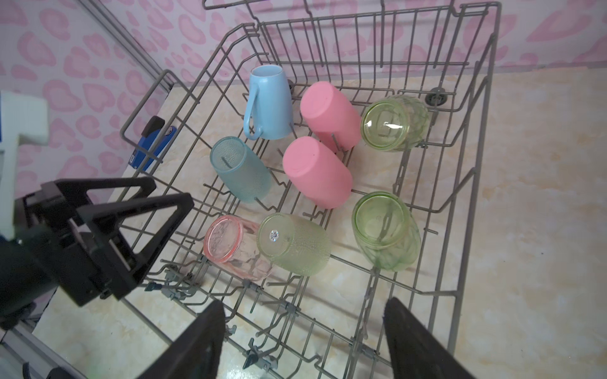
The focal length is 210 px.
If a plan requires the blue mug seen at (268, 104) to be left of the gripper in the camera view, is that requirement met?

yes

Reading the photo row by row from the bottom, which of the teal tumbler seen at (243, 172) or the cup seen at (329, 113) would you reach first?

the teal tumbler

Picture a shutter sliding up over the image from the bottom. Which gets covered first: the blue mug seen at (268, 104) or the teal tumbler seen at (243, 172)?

the teal tumbler

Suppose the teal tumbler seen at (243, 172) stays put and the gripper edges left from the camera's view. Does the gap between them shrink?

yes

